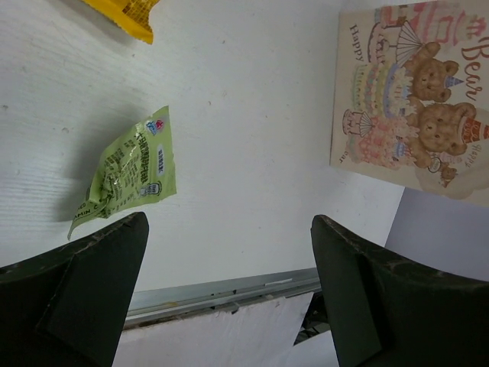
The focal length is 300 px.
Moving straight along its axis, the tool tip reaches the level of the green packet @ <134, 175> after 5.8 cm.
Moving straight along its axis, the tool tip reaches the level of the yellow packet @ <130, 14> after 12.9 cm.
The left/right displacement of the yellow packet @ <130, 14> relative to the tool tip is 6.7 cm to the left.
